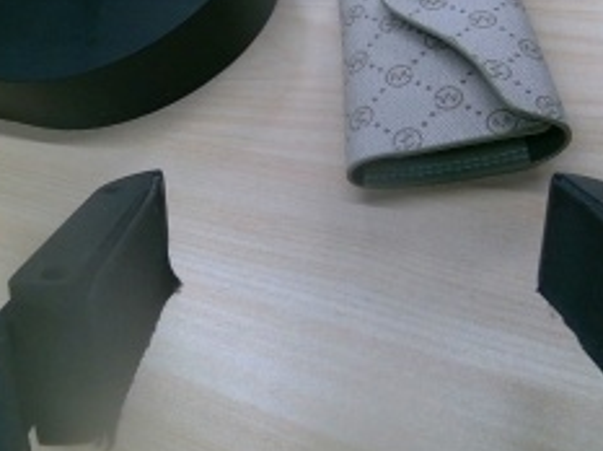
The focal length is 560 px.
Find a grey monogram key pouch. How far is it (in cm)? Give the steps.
Pixel: (451, 102)
Edges: (344, 96), (529, 29)
Span in pixels = sqrt((529 - 344)^2 + (96 - 29)^2) = 197 px
Real span ≈ 6.1 cm
Distance from the camera = focal length * real span / span in pixels = 560 * 6.1 / 197 = 17.3 cm
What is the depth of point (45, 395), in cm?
6.9
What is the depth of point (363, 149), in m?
0.170
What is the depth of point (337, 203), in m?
0.183
